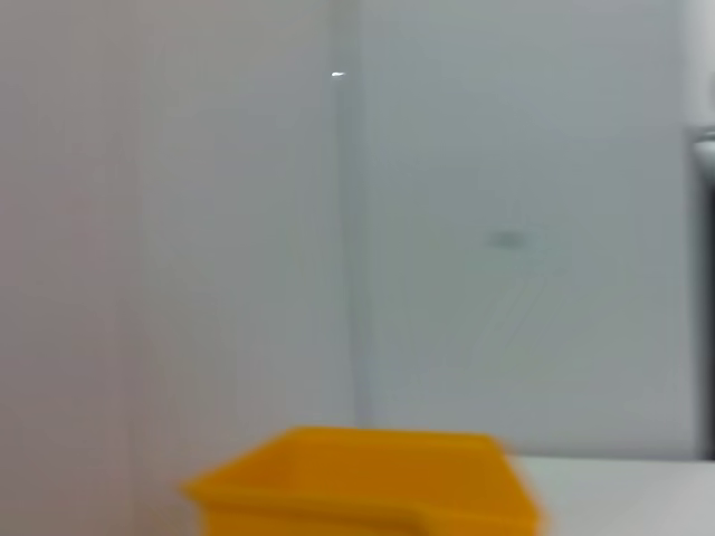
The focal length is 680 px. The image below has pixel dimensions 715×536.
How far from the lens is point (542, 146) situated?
788 mm

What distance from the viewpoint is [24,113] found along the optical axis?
44.7cm

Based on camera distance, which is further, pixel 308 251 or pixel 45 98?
pixel 308 251

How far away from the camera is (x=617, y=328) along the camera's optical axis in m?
0.773

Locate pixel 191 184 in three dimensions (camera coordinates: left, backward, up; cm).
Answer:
(13.6, -58.7, 7.4)

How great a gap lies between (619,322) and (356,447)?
1.249ft

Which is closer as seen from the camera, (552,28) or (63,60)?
(63,60)

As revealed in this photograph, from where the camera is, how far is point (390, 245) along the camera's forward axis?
34.06 inches

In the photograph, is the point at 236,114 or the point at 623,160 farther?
the point at 623,160

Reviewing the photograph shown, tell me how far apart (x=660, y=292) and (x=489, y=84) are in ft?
0.999

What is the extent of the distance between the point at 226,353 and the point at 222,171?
6.59 inches

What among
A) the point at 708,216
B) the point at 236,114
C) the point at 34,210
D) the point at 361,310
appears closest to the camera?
the point at 34,210

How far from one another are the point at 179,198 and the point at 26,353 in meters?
0.184

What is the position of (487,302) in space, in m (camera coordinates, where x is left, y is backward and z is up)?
(-0.167, -0.824, -0.038)

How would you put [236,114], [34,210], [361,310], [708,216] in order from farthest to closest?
[361,310]
[708,216]
[236,114]
[34,210]

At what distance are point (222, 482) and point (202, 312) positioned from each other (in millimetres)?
165

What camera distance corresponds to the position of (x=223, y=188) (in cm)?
62.6

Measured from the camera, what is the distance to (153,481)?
0.545 meters

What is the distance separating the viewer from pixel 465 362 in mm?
840

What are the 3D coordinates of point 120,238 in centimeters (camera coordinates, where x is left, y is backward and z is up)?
(17.3, -51.6, 2.4)

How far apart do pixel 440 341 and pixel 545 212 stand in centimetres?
20.1

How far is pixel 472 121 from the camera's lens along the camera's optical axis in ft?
2.676

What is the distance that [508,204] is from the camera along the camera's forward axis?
0.806 meters
